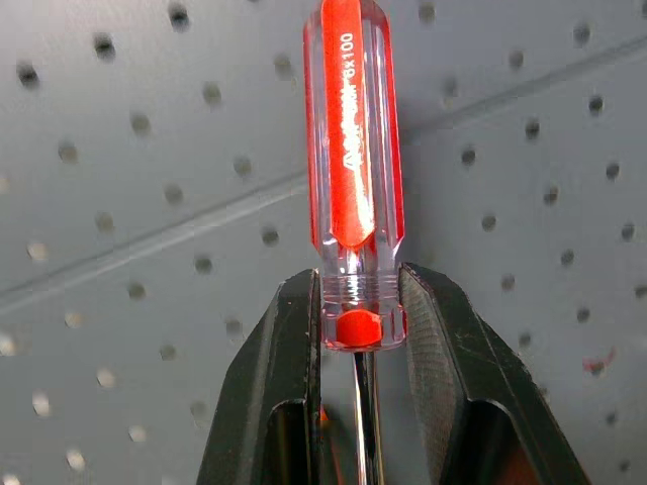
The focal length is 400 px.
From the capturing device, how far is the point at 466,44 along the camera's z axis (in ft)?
0.47

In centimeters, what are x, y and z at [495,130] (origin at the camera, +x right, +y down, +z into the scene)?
(6.6, -4.3, 14.9)

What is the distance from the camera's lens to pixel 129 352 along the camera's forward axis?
151 mm

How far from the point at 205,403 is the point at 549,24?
0.634ft

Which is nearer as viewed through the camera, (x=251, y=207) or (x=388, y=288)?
(x=388, y=288)

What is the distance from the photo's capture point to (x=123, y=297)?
0.15m

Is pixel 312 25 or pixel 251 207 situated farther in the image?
pixel 251 207

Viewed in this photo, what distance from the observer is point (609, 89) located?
149 mm

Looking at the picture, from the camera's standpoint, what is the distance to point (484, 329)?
7.0 centimetres

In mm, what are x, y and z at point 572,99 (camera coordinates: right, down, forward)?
(95, -55, 149)

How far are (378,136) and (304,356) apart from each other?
57mm

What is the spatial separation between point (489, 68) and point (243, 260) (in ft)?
0.38

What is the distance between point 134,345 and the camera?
0.496 ft

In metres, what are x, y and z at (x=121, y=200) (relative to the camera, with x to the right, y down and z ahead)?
(-0.072, -0.016, 0.142)

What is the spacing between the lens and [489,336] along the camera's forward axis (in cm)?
6.9

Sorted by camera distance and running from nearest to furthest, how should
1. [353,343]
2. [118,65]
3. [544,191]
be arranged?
[353,343] < [118,65] < [544,191]

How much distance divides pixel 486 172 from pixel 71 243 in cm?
15.7

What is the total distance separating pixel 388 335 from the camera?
97mm

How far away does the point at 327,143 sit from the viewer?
0.322 ft

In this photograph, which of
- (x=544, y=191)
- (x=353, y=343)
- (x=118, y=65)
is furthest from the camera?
(x=544, y=191)

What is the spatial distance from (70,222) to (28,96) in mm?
44

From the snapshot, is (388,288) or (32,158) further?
(32,158)

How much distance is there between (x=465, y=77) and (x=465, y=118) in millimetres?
15
